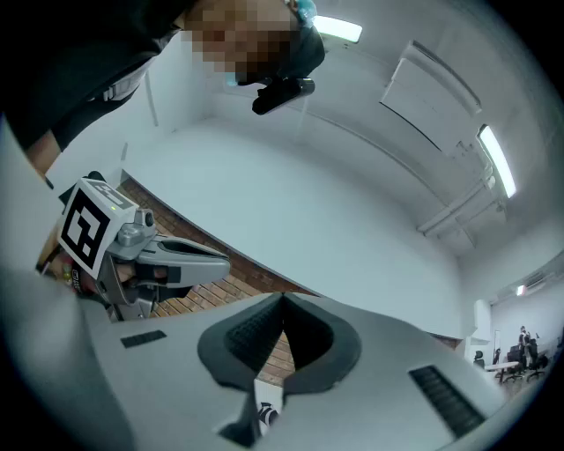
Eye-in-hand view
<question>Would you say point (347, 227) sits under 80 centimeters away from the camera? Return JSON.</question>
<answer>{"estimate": false}</answer>
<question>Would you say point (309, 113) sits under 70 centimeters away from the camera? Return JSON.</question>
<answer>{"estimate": false}</answer>
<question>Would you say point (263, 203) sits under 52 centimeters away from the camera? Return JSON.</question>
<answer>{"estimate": false}</answer>
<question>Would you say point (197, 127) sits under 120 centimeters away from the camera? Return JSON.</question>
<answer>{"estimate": false}</answer>
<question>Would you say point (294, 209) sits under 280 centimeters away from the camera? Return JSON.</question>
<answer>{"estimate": true}</answer>
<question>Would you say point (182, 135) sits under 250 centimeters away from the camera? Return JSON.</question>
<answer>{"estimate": true}</answer>
